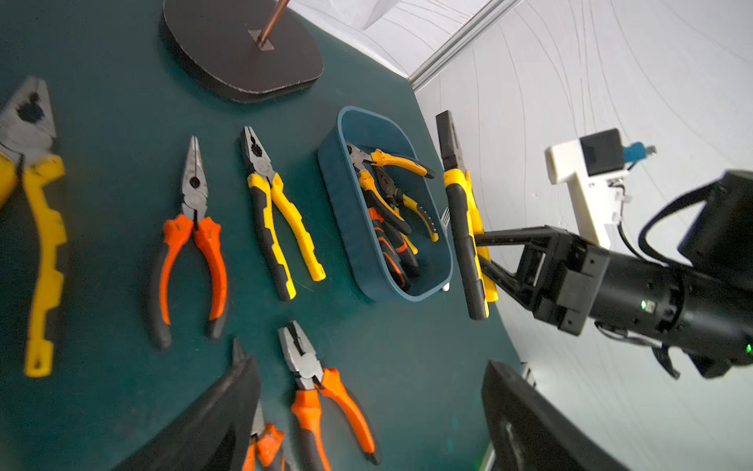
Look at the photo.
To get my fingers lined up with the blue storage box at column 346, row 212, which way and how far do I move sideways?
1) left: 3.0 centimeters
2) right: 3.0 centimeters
1)

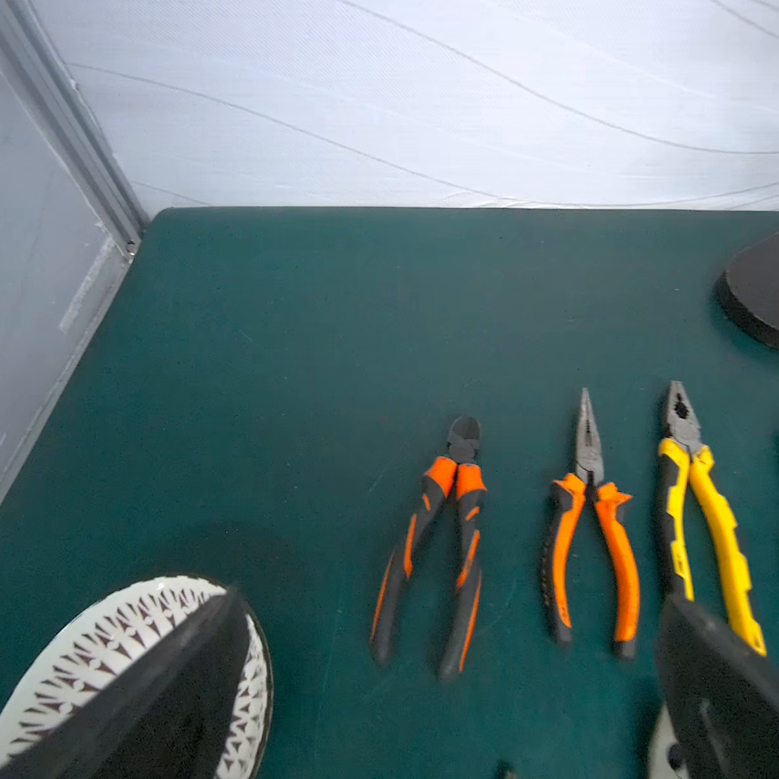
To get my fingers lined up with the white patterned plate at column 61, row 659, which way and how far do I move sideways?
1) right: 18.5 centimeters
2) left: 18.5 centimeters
2)

